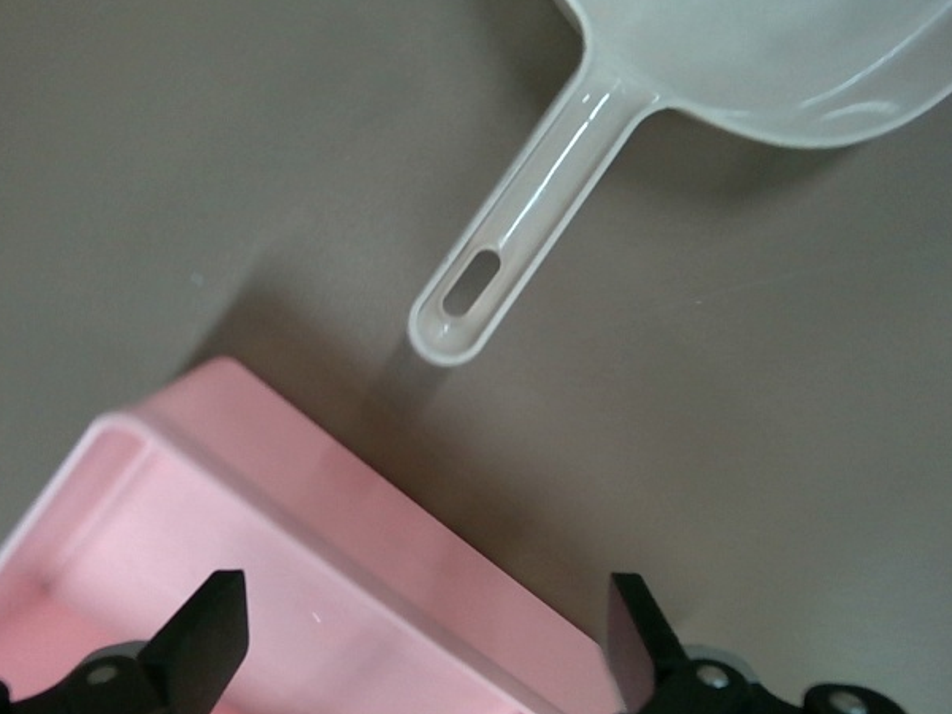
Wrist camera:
The left-right offset of the dustpan handle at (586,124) with respect to the end effector is 5 centimetres right.
Along the gripper's pointing direction, the dustpan handle lies ahead of the fingertips by 7 centimetres.
The gripper-frame vertical offset from the gripper line to the dustpan handle comes out to 15 centimetres up.
